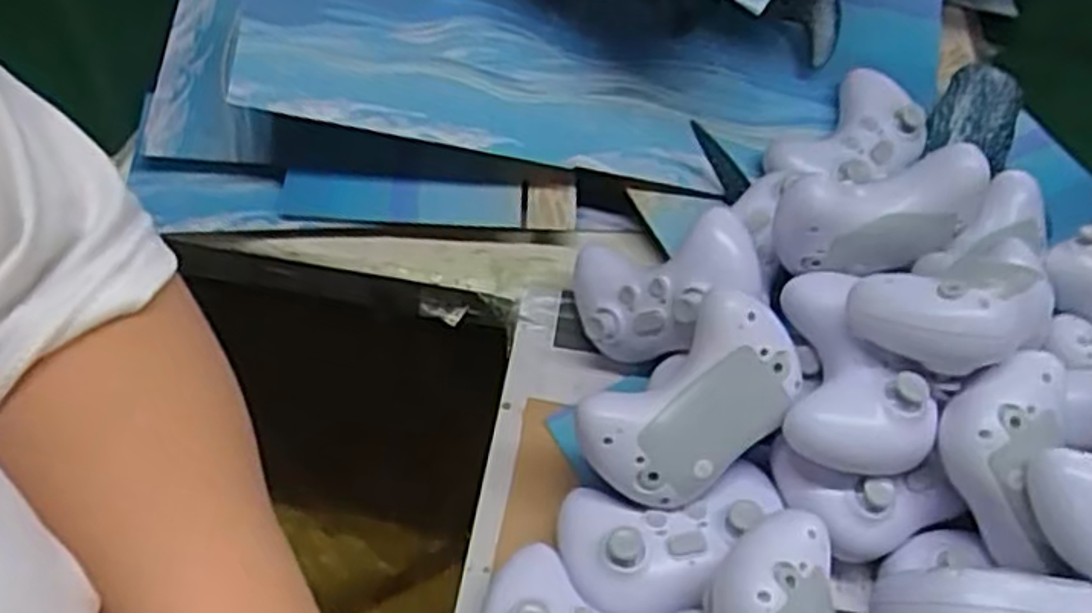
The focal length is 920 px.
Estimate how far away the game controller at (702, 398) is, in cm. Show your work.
Edges: (605, 481), (785, 327)
Actual size ≈ 11.8 cm
Size in pixels = √((785 - 605)² + (481 - 327)²) = 237 px
Depth = focal length · actual size / size in pixels = 920 · 11.8 / 237 = 45.8 cm
